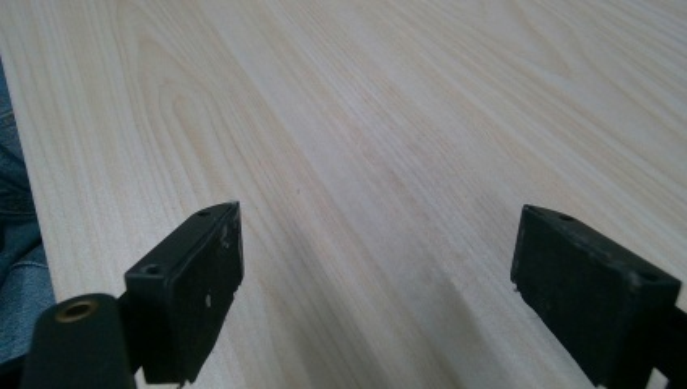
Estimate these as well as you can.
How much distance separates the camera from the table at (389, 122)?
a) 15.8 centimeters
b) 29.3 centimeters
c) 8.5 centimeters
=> a
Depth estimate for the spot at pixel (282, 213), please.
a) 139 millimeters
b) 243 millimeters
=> a
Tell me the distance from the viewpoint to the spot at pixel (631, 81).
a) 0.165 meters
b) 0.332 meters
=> a
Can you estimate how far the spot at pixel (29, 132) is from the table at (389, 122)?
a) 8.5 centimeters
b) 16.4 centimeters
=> b
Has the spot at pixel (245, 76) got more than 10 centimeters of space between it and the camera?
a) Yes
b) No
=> a
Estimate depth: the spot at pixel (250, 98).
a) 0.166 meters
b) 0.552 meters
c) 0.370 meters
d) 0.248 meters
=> a
